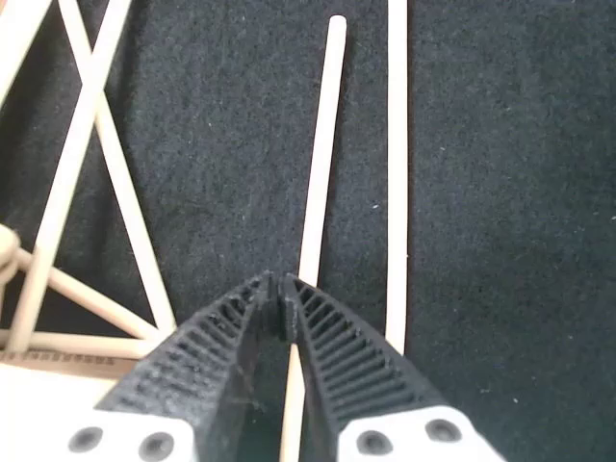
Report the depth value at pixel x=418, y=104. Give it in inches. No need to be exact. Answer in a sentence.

Pixel x=418, y=104 has a depth from the camera of 7 in.

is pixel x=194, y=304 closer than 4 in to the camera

No

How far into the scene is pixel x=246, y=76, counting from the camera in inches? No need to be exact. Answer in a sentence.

Pixel x=246, y=76 has a depth from the camera of 7 in.

